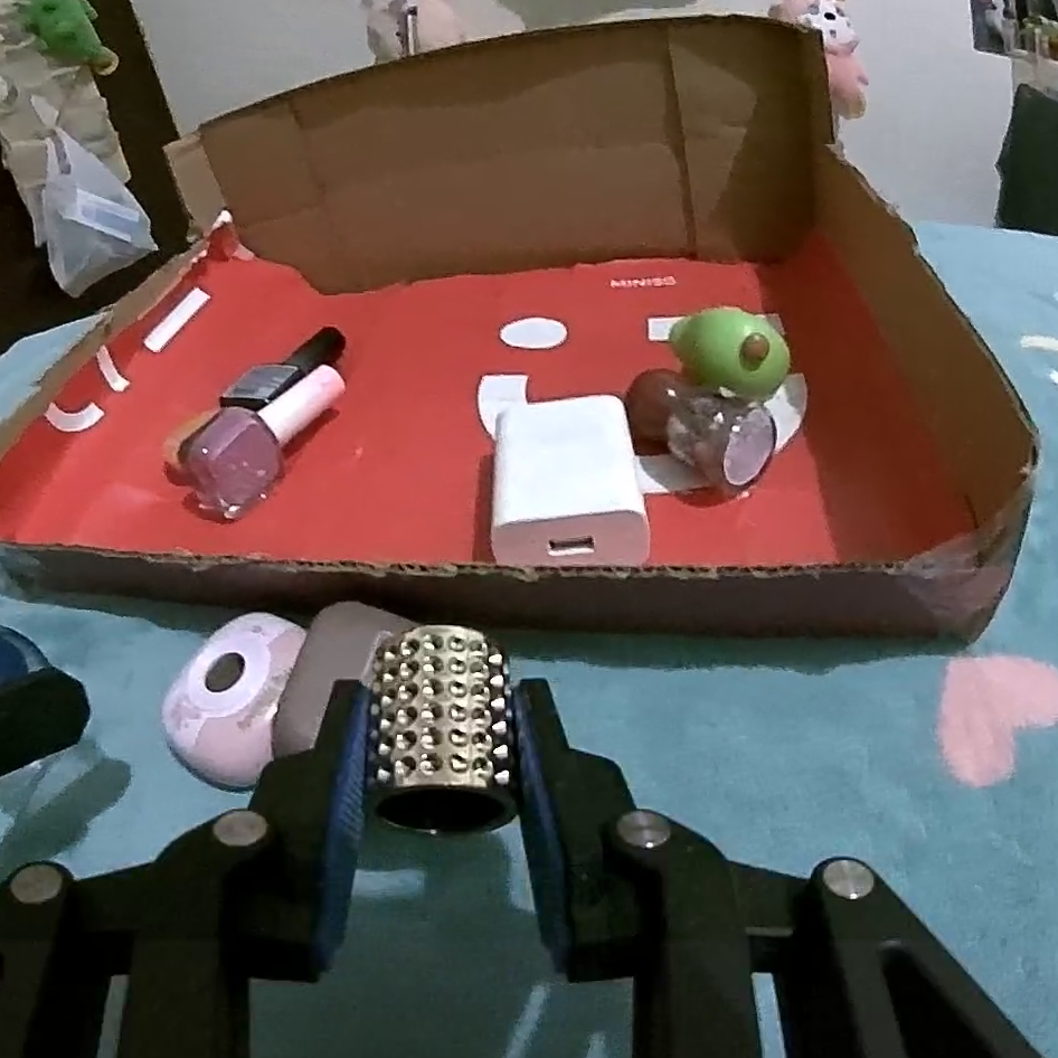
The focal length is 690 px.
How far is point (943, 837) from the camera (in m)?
0.12
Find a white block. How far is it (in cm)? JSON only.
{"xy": [568, 504], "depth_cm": 19.1}
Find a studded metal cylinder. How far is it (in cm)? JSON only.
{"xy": [444, 742], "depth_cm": 10.2}
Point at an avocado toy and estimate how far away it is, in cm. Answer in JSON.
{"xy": [729, 348], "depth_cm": 21.6}
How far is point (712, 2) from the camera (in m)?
0.90
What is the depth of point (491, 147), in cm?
33.1
